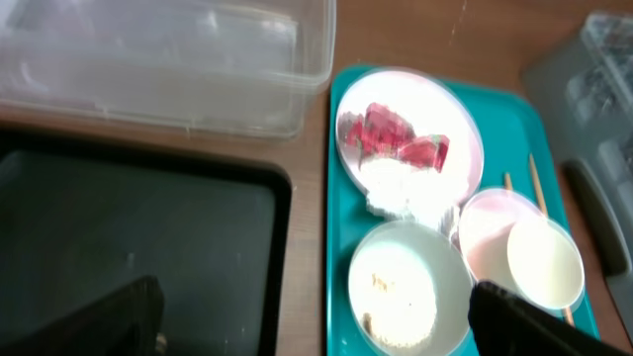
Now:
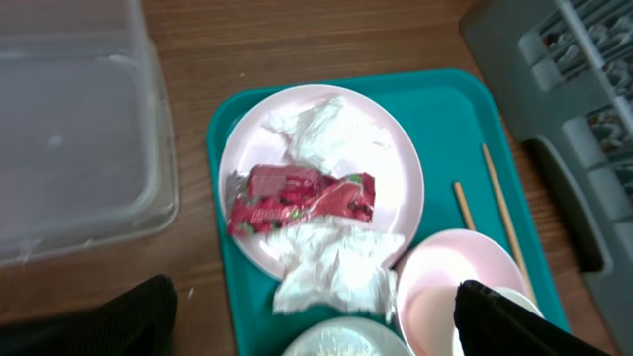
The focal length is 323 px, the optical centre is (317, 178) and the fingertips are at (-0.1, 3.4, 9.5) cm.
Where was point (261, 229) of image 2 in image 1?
[365, 148]
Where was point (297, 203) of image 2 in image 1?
[390, 143]
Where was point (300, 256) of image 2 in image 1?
[387, 178]
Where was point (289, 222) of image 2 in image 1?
[383, 153]
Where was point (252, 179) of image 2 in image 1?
[370, 109]
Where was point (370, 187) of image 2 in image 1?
[443, 150]
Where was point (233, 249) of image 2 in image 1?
[336, 164]
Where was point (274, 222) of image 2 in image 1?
[373, 147]
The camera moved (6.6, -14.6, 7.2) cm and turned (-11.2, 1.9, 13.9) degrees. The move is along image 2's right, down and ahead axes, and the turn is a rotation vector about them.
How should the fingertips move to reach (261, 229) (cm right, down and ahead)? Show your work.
Same point in image 1: (365, 148)
Lens distortion: small
Corrected for the turn = (365, 148) rotated by (11.2, -1.9, -13.9) degrees = (339, 73)
Disparity in y = 73 − 229 = -156 px
Pixels from centre = 73 − 178 = -105 px
Depth = (focal length × move down − pixels from centre × move ahead) / disparity = (323 × (-14.6) − (-105) × 7.2) / (-156) = (-4715.8 − (-756)) / (-156) = -3959.8 / (-156) = 25.4 cm
Right of the camera = (x − centre x) × depth / focal length = (261 − 317) × 25.4 / 323 = -4.4 cm
Down from the camera = (y − centre y) × depth / focal length = (229 − 178) × 25.4 / 323 = 4.0 cm
Offset = (right, down, depth) − fingertips = (-4.4, 4.0, 25.4) − (-0.1, 3.4, 9.5) = (-4.3, 0.6, 15.9) cm
Would the fingertips close on that exact spot? no
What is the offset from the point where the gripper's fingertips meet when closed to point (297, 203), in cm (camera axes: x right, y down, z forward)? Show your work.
Same point in image 1: (390, 143)
Lens distortion: small
Corrected for the turn = (390, 143) rotated by (11.2, -1.9, -13.9) degrees = (363, 62)
Disparity in y = 62 − 203 = -141 px
Pixels from centre = 62 − 178 = -116 px
Depth = (focal length × move down − pixels from centre × move ahead) / disparity = (323 × (-14.6) − (-116) × 7.2) / (-141) = (-4715.8 − (-835.2)) / (-141) = -3880.6 / (-141) = 27.5 cm
Right of the camera = (x − centre x) × depth / focal length = (297 − 317) × 27.5 / 323 = -1.7 cm
Down from the camera = (y − centre y) × depth / focal length = (203 − 178) × 27.5 / 323 = 2.1 cm
Offset = (right, down, depth) − fingertips = (-1.7, 2.1, 27.5) − (-0.1, 3.4, 9.5) = (-1.6, -1.3, 18.0) cm
Would the fingertips close on that exact spot? no
